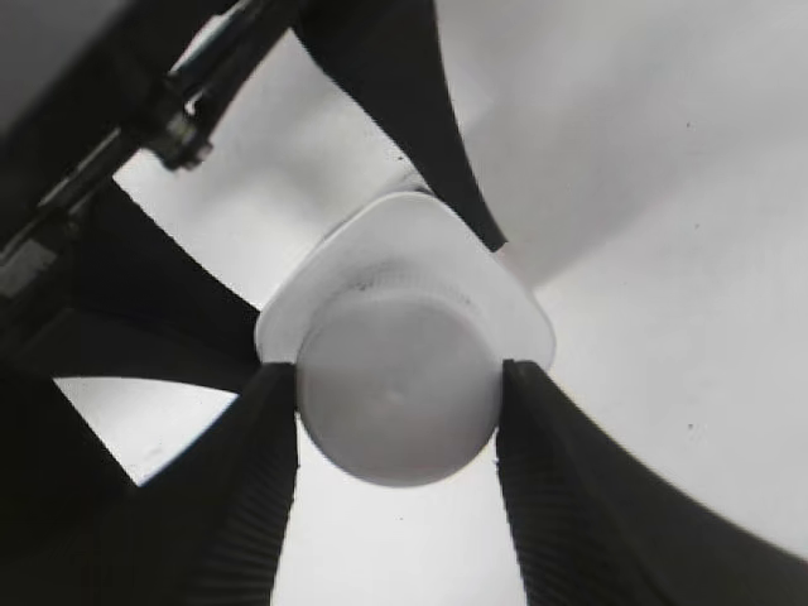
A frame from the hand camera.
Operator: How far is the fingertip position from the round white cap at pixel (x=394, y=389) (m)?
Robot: 0.007 m
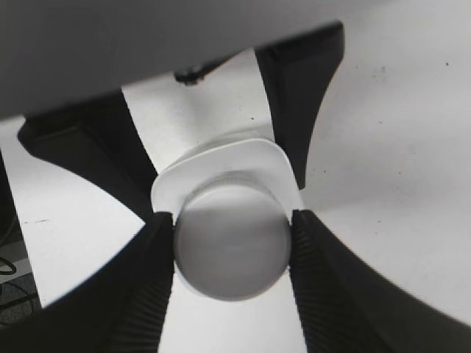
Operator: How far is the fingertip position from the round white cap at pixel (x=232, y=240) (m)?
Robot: 0.003 m
